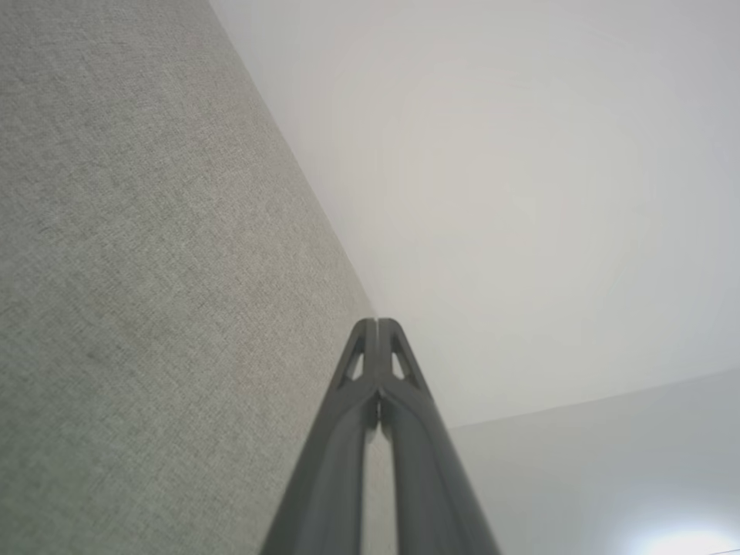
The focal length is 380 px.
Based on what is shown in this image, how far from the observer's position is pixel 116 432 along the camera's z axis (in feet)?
0.487

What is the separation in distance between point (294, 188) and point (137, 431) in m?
0.248

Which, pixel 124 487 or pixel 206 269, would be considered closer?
pixel 124 487

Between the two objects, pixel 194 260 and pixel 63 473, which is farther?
pixel 194 260

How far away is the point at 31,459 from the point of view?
124mm

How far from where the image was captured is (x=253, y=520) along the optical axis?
0.193 m

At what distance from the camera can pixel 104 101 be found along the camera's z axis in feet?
0.602

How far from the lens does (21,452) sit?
4.81 inches

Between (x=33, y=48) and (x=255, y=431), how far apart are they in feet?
0.682

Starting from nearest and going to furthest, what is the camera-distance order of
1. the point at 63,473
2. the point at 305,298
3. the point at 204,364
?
the point at 63,473, the point at 204,364, the point at 305,298

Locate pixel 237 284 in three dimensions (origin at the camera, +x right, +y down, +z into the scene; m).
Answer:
(-0.080, 0.004, 0.230)

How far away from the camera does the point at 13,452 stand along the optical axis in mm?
120

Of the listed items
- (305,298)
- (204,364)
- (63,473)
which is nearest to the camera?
(63,473)

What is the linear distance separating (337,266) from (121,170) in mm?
220

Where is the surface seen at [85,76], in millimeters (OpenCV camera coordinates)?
(-137, -97, 177)

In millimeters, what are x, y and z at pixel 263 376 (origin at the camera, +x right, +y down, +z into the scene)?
(-63, 58, 227)

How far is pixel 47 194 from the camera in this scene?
148 mm

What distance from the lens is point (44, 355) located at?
0.441 feet

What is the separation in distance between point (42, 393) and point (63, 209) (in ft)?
0.236

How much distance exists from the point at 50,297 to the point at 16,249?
0.020m

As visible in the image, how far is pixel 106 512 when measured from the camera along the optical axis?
5.47 inches

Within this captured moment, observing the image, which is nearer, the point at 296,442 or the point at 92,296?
the point at 92,296

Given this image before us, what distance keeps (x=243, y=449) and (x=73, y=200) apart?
141mm
